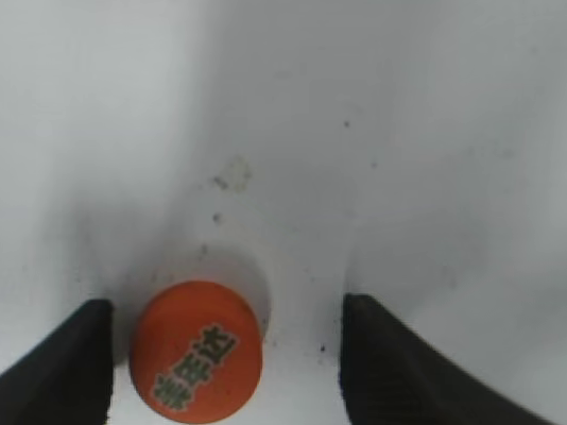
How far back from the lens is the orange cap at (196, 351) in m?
The camera sees the orange cap at (196, 351) at a depth of 0.10 m.

